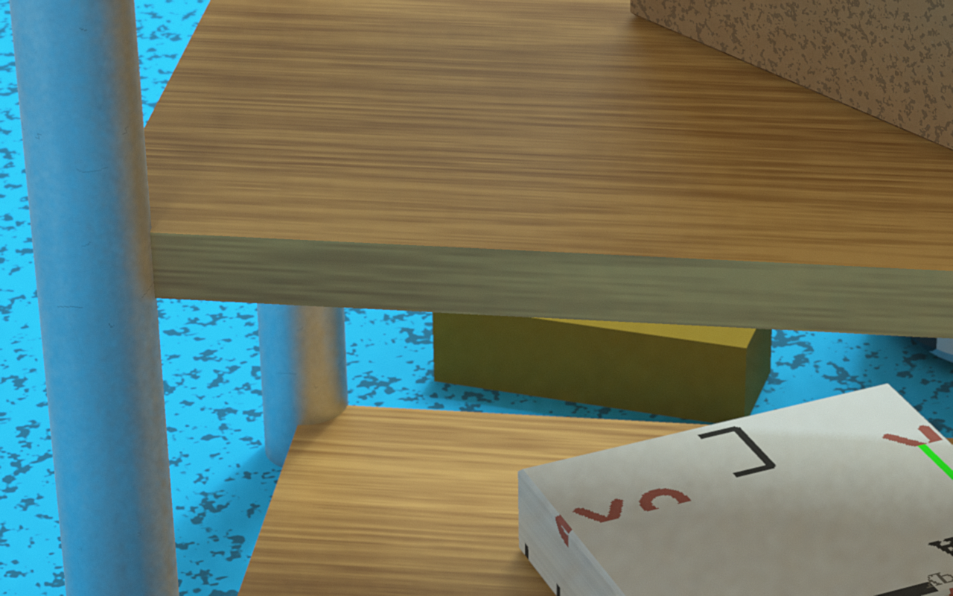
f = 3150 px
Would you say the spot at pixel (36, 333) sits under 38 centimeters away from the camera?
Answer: no
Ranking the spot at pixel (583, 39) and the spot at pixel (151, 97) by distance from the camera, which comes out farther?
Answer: The spot at pixel (151, 97), it's more distant.
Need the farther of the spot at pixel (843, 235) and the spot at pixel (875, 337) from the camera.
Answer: The farther one is the spot at pixel (875, 337).
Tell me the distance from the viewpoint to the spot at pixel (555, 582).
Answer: 64.9 centimeters or so.
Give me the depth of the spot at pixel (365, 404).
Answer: 74.4 centimeters from the camera.
